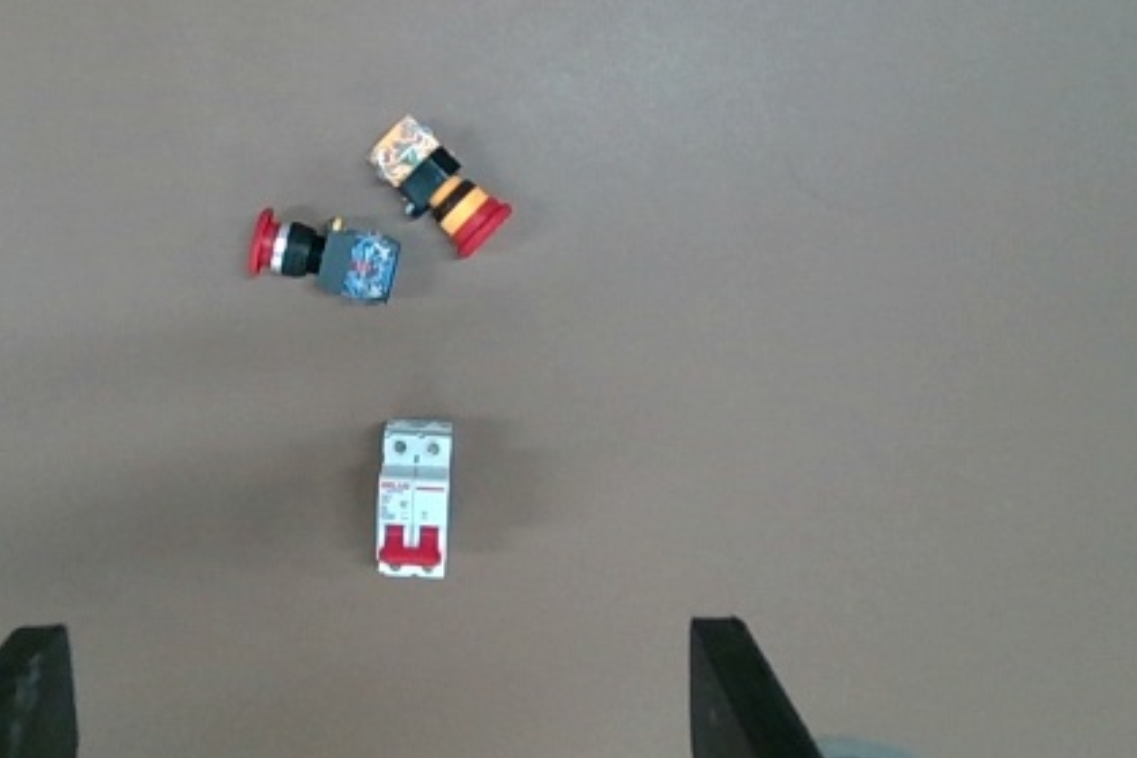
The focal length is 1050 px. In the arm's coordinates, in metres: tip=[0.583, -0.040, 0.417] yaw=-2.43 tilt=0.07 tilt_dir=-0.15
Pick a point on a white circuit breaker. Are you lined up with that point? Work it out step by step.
White circuit breaker: at (418, 445)
Going straight down, the gripper lands at: (456, 315)
Gap right in the picture ~ -0.020 m
Gap up in the picture ~ -0.063 m
Picture right, in the arm's axes = (cos(yaw), sin(yaw)) = (cos(-2.43), sin(-2.43)) = (-0.757, -0.653)
Picture up, in the arm's axes = (-sin(yaw), cos(yaw)) = (0.653, -0.757)
Move = gap right * picture right + gap up * picture up = -0.020 * (-0.757, -0.653) + (-0.063) * (0.653, -0.757) = (-0.026, 0.061) m
Goal = tip + move = (0.583, -0.040) + (-0.026, 0.061) = (0.557, 0.021) m
Distance to move = sqrt((-0.026)**2 + 0.061**2) = 0.066 m
Lined up (within 0.02 m)? 0.066 >= 0.02, so no
